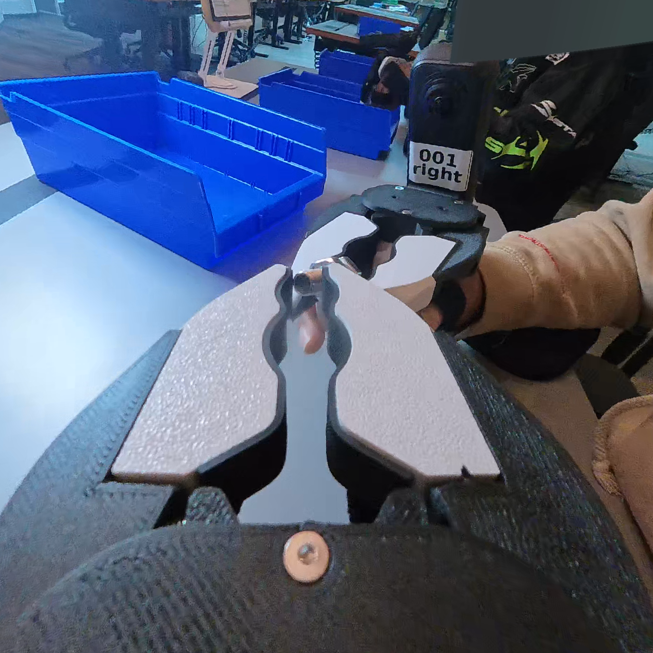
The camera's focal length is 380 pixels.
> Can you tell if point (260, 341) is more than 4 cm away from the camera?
yes
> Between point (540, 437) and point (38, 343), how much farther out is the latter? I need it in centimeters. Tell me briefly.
Approximately 19.4 cm.
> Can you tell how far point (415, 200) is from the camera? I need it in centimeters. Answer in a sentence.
I'd estimate 23.4 cm.
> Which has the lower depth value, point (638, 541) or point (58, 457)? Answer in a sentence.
Point (58, 457) is closer.
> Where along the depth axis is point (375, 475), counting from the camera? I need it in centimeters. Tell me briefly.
Maybe 7.2 cm.
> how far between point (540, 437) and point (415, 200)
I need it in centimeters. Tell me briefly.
roughly 18.9 cm
